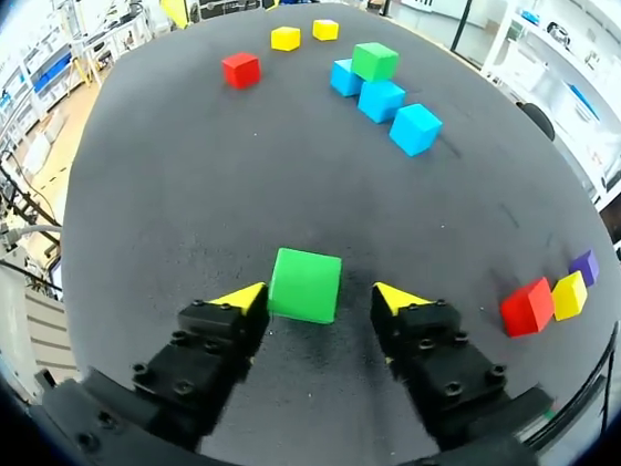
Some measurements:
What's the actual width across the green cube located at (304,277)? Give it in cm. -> 2.8 cm.
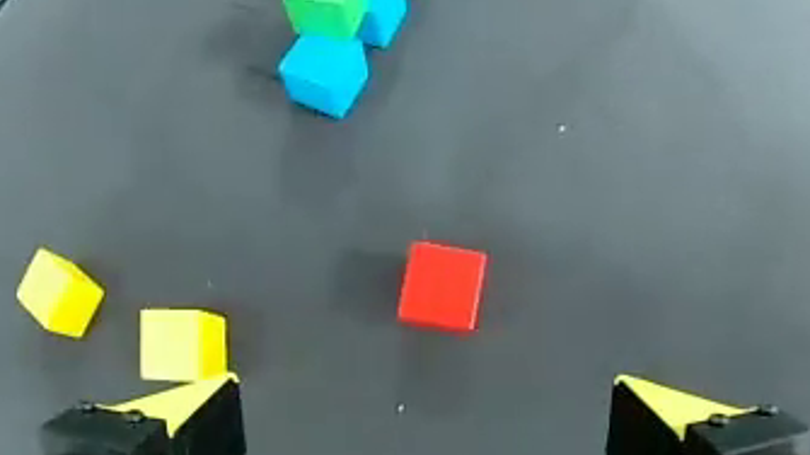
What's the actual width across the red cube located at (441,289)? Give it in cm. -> 2.9 cm.
